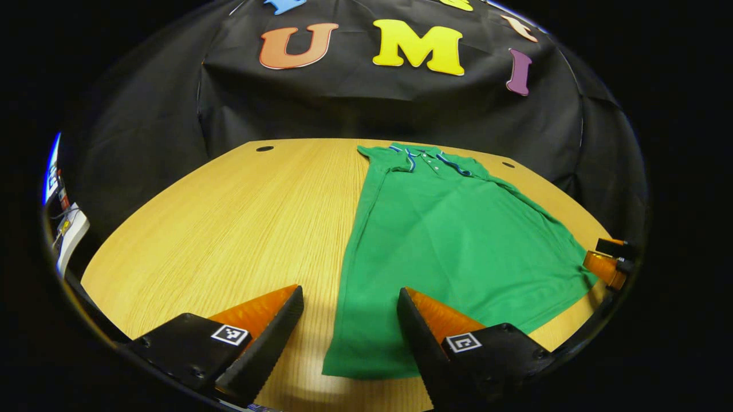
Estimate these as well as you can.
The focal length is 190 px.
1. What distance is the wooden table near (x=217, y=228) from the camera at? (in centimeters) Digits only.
18.8
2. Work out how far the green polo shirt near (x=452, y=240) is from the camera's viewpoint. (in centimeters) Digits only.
19.1
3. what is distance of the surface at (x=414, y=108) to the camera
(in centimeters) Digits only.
56.4
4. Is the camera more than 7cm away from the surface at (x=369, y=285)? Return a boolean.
True
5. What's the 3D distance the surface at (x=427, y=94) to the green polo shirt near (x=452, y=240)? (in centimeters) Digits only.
62.2
